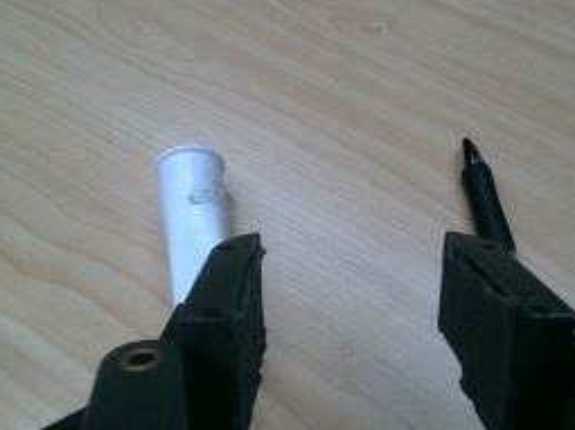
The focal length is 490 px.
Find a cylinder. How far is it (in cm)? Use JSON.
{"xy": [197, 219], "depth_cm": 16.5}
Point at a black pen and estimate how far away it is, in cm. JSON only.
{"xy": [485, 199], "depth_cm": 18.4}
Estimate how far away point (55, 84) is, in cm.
23.2
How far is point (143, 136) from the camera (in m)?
0.215
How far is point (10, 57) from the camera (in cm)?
24.2
